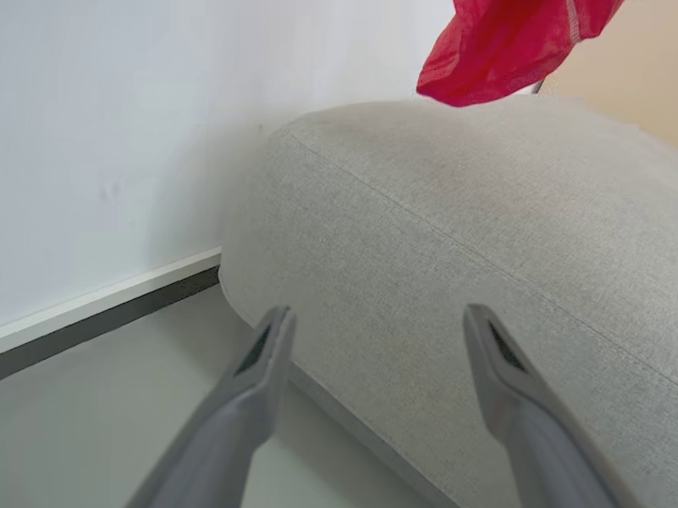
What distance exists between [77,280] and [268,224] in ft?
0.82

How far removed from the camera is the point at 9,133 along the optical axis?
1.197 feet

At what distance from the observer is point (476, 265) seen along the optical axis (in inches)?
12.72

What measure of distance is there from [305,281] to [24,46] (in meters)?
0.29

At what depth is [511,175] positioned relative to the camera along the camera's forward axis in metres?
0.40

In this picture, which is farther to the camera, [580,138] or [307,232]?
[580,138]

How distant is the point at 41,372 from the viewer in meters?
0.49

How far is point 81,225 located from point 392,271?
341 millimetres

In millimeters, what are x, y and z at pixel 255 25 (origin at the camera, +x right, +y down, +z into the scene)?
(-94, -260, 492)

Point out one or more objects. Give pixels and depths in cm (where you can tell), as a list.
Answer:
- red garment (511, 30)
- seat (504, 215): 34.8 cm

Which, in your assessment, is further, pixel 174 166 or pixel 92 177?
pixel 174 166

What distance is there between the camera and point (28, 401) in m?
0.46

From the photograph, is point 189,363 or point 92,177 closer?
point 92,177

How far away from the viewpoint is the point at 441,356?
1.090 ft

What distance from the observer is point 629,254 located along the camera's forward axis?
337 mm

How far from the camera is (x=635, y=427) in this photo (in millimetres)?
266

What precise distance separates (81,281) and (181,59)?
273 millimetres

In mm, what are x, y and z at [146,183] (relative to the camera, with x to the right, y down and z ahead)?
(-219, -80, 493)
